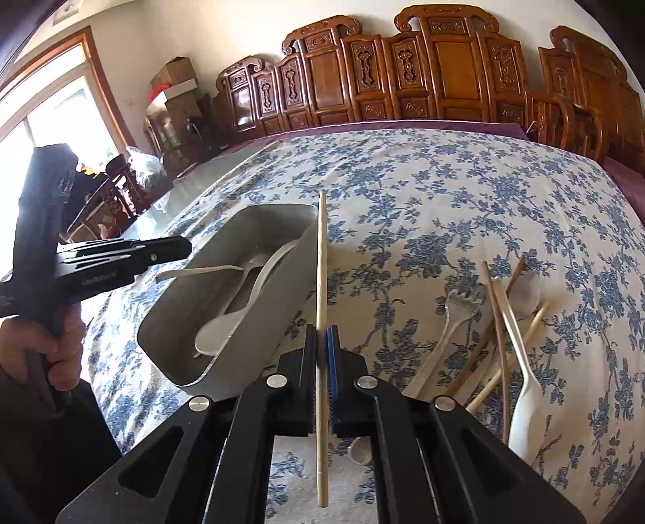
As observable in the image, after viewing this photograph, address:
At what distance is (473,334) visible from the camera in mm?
162

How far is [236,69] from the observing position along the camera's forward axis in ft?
4.161

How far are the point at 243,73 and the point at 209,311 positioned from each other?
5.968 feet

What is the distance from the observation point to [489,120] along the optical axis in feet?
2.561

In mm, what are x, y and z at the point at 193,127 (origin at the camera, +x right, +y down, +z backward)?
(-958, -1085, -1460)

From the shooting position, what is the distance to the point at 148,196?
1395 millimetres

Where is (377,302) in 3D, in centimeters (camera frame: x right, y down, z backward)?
(4.9, 2.6, -21.1)

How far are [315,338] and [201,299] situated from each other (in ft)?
0.656

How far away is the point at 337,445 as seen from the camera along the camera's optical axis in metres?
0.137

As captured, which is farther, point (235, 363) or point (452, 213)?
point (452, 213)

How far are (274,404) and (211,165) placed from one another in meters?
0.987

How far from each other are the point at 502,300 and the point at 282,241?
0.818 feet

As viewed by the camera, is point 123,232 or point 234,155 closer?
point 234,155

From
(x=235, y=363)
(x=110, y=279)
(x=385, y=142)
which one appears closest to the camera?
(x=110, y=279)

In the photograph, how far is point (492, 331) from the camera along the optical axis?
0.156m

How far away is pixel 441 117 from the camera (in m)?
0.909

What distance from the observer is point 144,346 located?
18.6 cm

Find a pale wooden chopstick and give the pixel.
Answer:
(321,258)
